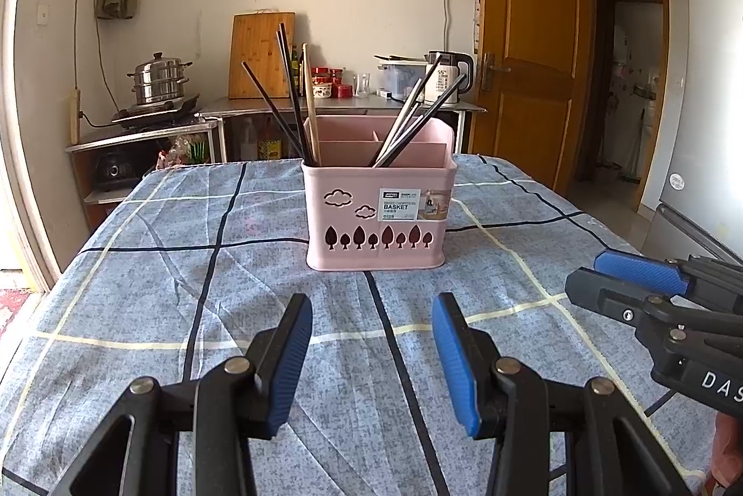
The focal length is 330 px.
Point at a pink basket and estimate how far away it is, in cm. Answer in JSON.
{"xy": [370, 218], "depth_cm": 32.0}
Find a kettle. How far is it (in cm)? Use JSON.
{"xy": [445, 74], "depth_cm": 126.3}
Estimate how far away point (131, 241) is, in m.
0.349
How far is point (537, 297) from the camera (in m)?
0.296
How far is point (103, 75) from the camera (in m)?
1.144
